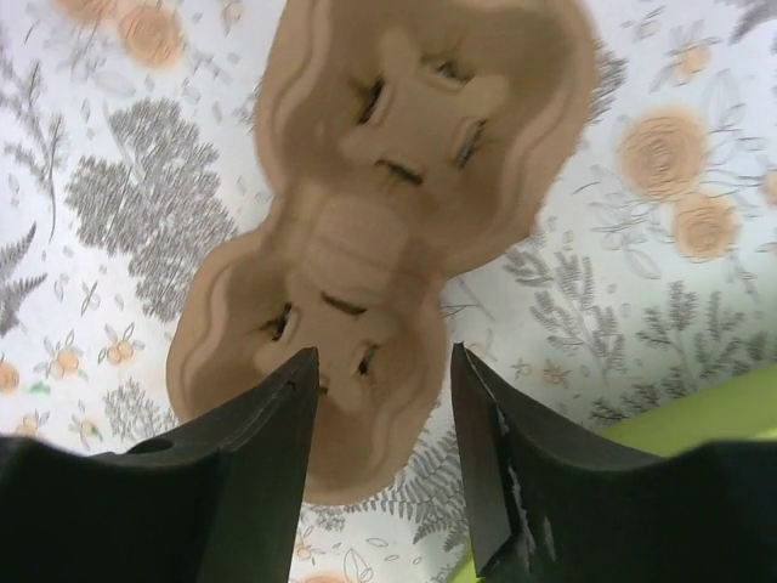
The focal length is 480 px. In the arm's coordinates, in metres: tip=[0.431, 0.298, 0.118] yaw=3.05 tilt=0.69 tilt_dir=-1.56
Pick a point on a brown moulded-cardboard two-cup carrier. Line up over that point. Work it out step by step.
Brown moulded-cardboard two-cup carrier: pixel (376, 158)
Going straight down, the gripper lands at: (393, 328)
Offset right in the picture ≈ -0.009 m
Offset up in the picture ≈ 0.066 m
Picture right, in the arm's axes = (cos(yaw), sin(yaw)) = (cos(3.05), sin(3.05)) = (-0.996, 0.091)
Picture up, in the arm's axes = (-sin(yaw), cos(yaw)) = (-0.091, -0.996)
Move = offset right × picture right + offset up × picture up = -0.009 × (-0.996, 0.091) + 0.066 × (-0.091, -0.996) = (0.003, -0.067) m
Goal = tip + move = (0.431, 0.298) + (0.003, -0.067) = (0.434, 0.231) m
Distance to move = √(0.003² + (-0.067)²) = 0.067 m
Lined up before the move (within 0.02 m)? 0.067 ≥ 0.02, so no
